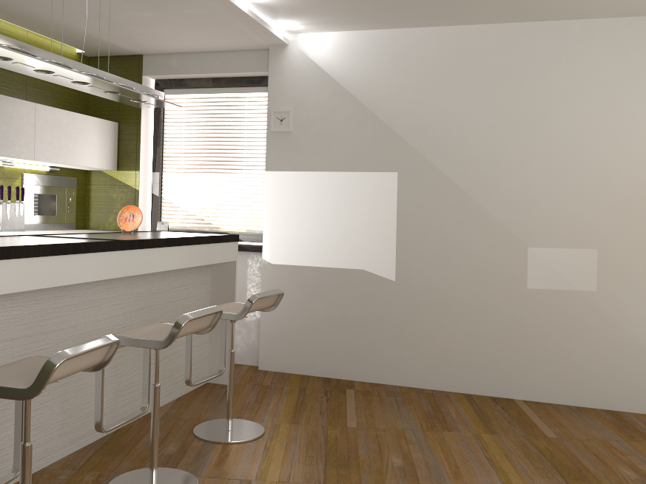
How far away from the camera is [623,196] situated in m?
4.61

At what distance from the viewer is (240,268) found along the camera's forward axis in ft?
18.3

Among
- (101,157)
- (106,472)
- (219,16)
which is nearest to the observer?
(106,472)

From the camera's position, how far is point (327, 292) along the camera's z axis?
17.2 ft

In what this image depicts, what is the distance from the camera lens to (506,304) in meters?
4.86

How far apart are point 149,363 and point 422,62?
3.06 meters

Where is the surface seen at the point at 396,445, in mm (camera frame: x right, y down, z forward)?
(422, 1167, 3782)

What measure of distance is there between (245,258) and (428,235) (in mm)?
1574

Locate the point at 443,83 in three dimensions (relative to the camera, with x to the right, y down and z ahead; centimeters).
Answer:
(91, -120, 493)

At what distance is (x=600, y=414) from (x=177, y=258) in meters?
3.05

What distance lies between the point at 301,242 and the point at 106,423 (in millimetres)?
2138

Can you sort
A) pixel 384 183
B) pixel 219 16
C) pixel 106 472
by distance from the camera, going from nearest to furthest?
pixel 106 472 < pixel 219 16 < pixel 384 183

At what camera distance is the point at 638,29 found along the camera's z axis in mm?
4544

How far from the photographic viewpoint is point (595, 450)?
3.85 m

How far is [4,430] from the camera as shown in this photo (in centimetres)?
299

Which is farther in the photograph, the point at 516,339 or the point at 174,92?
the point at 174,92

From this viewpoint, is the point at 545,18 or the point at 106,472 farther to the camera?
the point at 545,18

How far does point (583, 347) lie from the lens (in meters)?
4.72

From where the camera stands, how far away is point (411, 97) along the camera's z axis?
5.00 metres

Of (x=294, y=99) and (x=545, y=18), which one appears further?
(x=294, y=99)

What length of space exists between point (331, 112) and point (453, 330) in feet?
6.35

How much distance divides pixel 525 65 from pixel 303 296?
7.99 ft

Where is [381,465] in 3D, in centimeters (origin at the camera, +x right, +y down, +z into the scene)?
(31, 118, 347)
